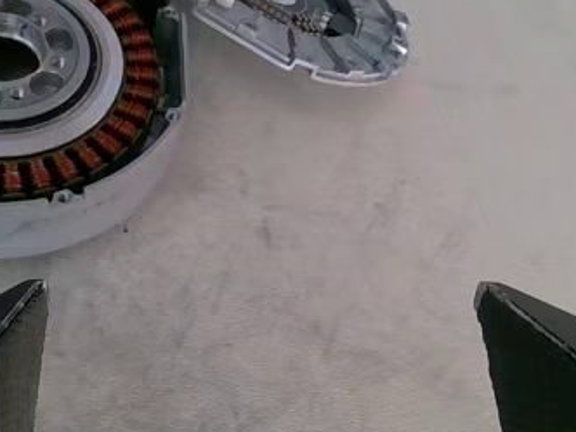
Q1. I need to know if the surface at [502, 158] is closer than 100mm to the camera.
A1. no

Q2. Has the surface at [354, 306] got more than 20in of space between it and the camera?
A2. no

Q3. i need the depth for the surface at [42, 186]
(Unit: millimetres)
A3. 141mm

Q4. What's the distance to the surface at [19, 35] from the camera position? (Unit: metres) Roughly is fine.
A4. 0.16m

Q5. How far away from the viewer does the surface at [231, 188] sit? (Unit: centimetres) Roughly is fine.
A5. 18cm

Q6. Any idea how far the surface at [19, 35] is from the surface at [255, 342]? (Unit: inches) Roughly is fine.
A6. 4in

